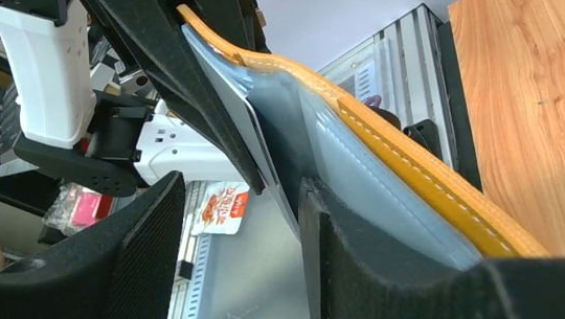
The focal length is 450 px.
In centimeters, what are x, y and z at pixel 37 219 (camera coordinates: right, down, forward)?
(-209.2, 50.6, 376.3)

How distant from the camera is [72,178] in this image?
0.439 metres

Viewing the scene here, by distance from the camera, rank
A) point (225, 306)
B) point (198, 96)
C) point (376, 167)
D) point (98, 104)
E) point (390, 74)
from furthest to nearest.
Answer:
point (225, 306), point (390, 74), point (98, 104), point (198, 96), point (376, 167)

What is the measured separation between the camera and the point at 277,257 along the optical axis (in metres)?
0.655

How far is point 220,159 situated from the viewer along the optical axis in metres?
0.429

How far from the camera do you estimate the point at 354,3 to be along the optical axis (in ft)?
2.163

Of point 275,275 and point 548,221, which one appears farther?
point 275,275

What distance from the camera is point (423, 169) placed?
0.098 m

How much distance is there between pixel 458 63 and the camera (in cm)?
55.2

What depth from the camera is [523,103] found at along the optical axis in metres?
0.466

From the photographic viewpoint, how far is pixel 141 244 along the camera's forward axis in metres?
0.091

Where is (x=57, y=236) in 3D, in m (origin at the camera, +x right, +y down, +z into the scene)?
(-1.839, 0.628, 3.619)

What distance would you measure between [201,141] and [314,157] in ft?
1.070

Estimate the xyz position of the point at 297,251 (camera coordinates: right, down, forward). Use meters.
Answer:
(0.020, 0.124, 0.627)

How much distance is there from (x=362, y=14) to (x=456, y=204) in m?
0.628

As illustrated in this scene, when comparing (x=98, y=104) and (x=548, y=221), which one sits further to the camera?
(x=98, y=104)

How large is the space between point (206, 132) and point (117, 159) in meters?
0.268

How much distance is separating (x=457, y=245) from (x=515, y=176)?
395mm

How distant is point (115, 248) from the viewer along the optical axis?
0.083 meters

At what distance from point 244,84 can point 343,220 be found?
5.5cm

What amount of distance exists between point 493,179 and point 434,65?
191 millimetres

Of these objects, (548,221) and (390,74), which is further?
(390,74)

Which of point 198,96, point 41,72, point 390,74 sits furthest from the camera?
point 390,74
